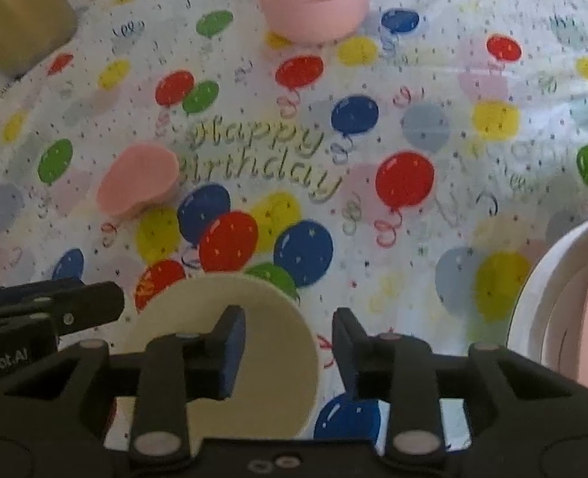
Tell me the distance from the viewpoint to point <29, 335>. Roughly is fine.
about 5 in
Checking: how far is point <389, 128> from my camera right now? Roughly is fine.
about 13 in
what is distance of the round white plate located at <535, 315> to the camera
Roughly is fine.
about 9 in
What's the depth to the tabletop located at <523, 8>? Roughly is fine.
about 15 in
